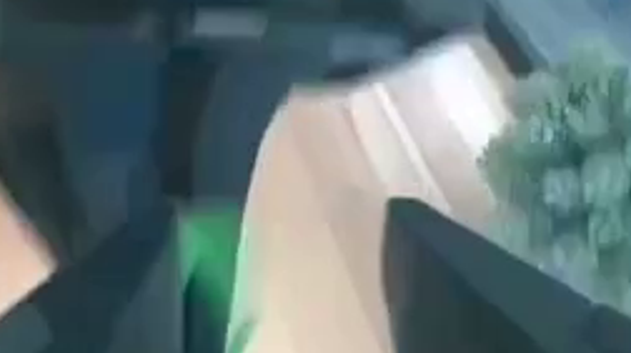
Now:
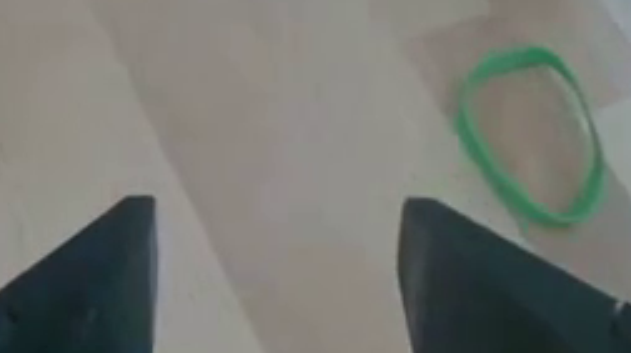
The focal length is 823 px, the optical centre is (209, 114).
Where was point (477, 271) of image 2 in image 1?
on the gripper
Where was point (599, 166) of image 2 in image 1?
out of view
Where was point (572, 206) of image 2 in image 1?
out of view
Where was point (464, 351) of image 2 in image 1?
on the gripper
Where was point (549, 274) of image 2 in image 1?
on the gripper
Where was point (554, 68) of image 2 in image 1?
out of view
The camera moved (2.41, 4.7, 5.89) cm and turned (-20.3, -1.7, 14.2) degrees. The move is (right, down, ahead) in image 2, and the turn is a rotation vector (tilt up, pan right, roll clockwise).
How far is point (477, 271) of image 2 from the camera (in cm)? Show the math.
In image 1: it moves with the camera, so can't triangulate
Estimated depth ≈ 8.3 cm
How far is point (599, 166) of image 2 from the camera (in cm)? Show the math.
In image 1: out of view, so can't triangulate
Estimated depth ≈ 27.1 cm
